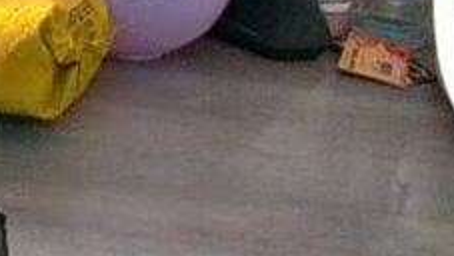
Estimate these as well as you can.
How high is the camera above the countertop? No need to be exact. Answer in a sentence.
The camera is at 17 cm.
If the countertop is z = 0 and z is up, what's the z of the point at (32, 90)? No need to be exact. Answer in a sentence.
It's 3 cm up.
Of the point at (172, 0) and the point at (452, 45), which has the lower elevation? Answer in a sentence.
It's the point at (172, 0).
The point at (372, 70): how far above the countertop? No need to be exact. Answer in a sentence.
It's 0 cm up.
